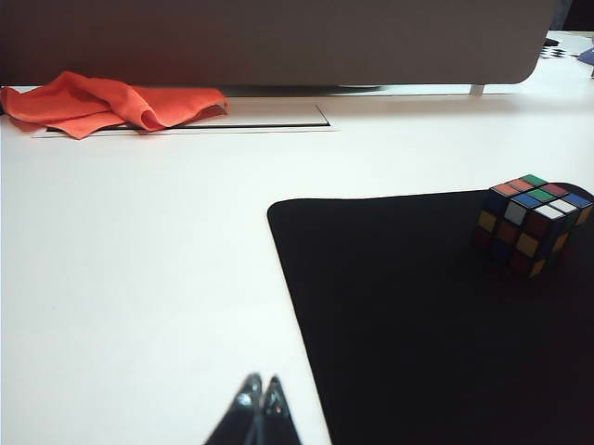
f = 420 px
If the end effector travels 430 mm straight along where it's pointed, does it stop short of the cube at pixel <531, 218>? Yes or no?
No
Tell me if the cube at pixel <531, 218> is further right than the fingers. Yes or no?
Yes
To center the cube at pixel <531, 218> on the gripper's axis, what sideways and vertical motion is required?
Right: 180 mm, then down: 74 mm
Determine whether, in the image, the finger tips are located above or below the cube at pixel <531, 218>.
Below
